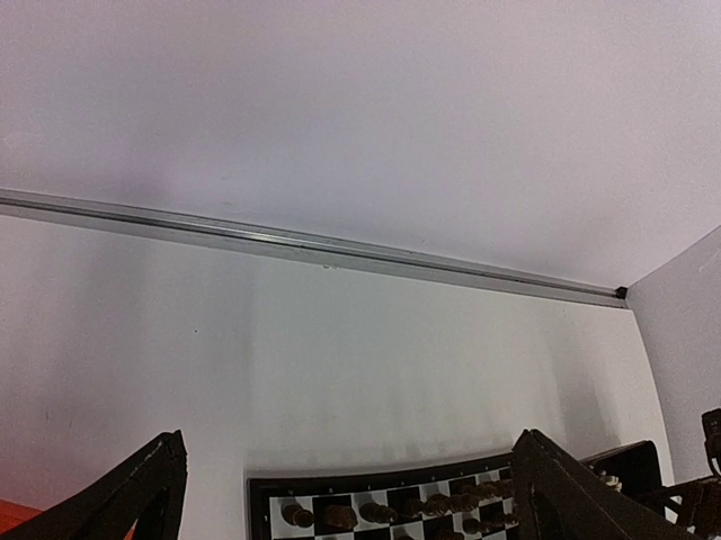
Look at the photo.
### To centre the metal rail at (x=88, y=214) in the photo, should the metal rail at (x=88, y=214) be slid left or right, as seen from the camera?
Right.

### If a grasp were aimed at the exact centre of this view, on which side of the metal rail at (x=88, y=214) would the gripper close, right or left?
Right.

